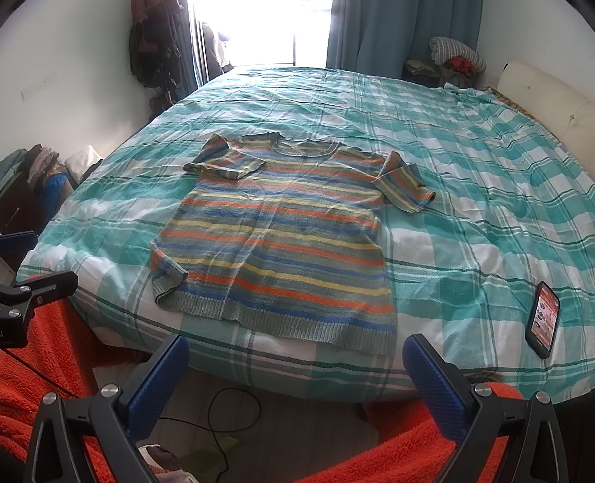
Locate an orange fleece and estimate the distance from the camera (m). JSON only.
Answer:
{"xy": [406, 464], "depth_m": 0.153}

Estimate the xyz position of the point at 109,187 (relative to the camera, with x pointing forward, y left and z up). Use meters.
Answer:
(0.540, 0.511, 0.160)

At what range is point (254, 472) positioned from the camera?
479 mm

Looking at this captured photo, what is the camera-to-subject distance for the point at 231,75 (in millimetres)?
1345

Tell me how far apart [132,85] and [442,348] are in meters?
2.930

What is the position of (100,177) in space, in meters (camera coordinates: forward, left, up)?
(0.576, 0.595, 0.212)

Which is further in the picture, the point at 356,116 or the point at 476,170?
the point at 356,116

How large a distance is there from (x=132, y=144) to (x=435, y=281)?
0.956m

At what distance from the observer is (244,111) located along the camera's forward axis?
0.808 metres

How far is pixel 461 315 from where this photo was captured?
30.0 centimetres

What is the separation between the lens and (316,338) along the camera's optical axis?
0.283m

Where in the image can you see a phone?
(542, 317)

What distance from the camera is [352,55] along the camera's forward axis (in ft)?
6.187

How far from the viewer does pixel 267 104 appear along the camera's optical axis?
0.865 m

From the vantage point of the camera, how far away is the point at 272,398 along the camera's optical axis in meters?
0.640

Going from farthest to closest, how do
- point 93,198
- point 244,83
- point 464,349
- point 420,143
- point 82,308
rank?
point 244,83, point 420,143, point 93,198, point 82,308, point 464,349

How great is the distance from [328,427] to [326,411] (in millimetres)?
54

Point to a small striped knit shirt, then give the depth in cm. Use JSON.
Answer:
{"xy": [278, 235], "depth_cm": 38.8}

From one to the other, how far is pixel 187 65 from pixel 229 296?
2852 mm

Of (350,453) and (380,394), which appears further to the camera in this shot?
(350,453)
